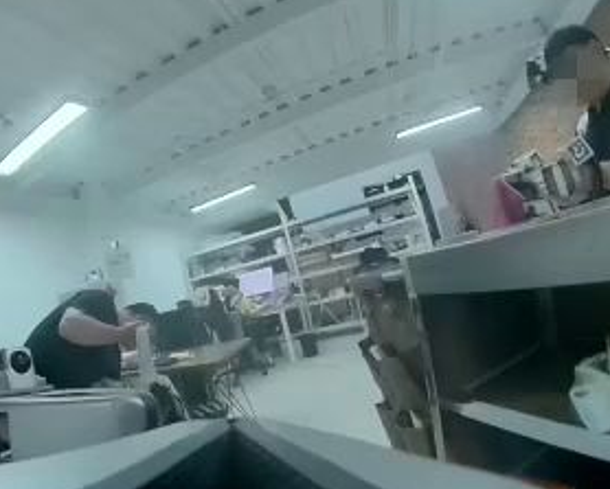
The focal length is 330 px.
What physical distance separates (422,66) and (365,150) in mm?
1404

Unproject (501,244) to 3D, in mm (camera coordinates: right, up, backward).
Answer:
(276, 1, -447)

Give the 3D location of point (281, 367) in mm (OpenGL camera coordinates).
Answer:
(-240, -1426, -3707)

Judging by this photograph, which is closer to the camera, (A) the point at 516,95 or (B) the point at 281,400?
(B) the point at 281,400

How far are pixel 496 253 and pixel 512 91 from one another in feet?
14.24

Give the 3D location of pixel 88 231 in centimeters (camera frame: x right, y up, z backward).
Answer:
(-252.4, 17.0, -337.4)

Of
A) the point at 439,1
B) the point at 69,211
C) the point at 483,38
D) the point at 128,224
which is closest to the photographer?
the point at 439,1

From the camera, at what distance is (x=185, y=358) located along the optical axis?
6.711 ft

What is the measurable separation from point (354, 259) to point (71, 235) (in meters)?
3.38

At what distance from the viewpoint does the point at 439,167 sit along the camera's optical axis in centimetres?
460.3

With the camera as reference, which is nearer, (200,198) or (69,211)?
(69,211)

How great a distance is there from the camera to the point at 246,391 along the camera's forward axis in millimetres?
3067

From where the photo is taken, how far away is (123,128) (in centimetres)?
275.4

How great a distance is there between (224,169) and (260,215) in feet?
2.68

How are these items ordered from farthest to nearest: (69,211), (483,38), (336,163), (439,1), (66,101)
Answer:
(336,163)
(69,211)
(483,38)
(439,1)
(66,101)

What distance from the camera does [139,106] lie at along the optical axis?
2.44 metres

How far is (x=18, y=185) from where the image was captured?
2.68 m

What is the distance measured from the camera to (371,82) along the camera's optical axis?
3.17 m

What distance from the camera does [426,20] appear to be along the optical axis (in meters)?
2.48

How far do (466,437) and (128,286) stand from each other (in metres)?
3.93

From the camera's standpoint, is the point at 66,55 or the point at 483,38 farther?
the point at 483,38

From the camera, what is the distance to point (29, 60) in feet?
5.01

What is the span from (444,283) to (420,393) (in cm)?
28.0
